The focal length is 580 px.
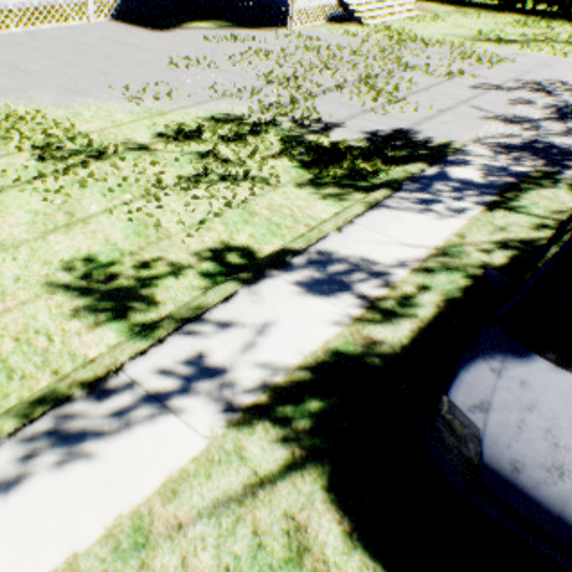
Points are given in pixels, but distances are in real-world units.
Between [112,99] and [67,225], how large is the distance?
5576 millimetres

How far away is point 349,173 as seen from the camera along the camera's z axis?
9.54m

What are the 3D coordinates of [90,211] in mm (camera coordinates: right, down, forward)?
(-2742, -1053, 7710)

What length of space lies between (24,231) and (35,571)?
4.57 m

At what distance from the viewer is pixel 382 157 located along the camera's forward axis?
10.2 meters

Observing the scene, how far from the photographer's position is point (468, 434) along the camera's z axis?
4.15m

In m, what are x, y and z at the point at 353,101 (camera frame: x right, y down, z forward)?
(1.51, -4.28, 13.05)

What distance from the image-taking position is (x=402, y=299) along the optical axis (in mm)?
6614

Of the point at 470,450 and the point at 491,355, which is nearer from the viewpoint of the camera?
the point at 470,450

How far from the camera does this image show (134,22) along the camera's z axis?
1908cm

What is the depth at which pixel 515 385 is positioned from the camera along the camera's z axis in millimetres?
4279

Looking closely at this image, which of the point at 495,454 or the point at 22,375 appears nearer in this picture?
the point at 495,454

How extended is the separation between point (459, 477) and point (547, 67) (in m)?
16.9

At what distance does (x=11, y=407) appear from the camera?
4.82m

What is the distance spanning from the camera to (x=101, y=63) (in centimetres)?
1415

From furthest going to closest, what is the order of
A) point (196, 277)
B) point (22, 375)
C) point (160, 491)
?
1. point (196, 277)
2. point (22, 375)
3. point (160, 491)

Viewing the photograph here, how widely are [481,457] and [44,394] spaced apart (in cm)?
340

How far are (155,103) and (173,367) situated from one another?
8191mm

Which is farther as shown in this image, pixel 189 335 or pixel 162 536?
pixel 189 335

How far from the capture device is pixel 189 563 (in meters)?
3.93

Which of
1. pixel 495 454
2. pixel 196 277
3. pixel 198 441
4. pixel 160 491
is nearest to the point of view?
pixel 495 454

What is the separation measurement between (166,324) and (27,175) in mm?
4380

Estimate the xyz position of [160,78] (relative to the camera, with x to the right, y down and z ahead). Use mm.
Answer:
(-3113, -5158, 13450)
